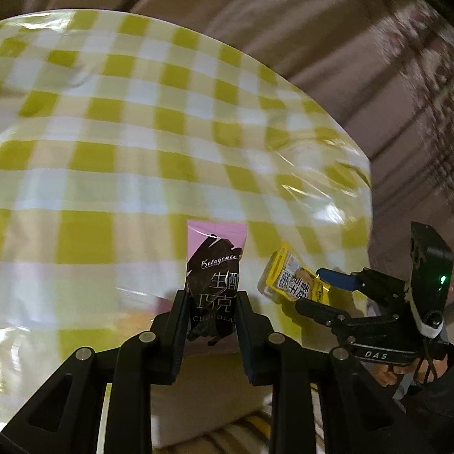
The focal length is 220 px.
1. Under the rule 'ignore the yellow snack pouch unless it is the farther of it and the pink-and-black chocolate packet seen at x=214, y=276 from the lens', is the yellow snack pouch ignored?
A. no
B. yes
A.
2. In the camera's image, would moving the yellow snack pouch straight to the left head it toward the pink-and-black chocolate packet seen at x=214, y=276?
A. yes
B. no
A.
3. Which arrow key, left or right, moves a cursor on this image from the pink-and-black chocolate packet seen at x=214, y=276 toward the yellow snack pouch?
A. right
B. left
A.
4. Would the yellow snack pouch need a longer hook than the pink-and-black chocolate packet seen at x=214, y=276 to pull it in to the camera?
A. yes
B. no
A.
